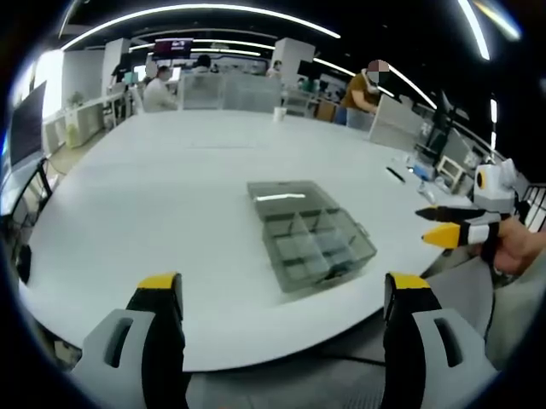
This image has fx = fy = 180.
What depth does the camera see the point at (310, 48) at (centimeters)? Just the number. 383.3
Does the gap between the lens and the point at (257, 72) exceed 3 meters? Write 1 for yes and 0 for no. 1
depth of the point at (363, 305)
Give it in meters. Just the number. 0.227
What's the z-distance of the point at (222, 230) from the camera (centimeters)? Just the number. 29.7
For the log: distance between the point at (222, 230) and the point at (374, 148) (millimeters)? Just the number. 1048
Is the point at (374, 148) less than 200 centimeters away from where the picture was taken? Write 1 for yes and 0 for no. 1
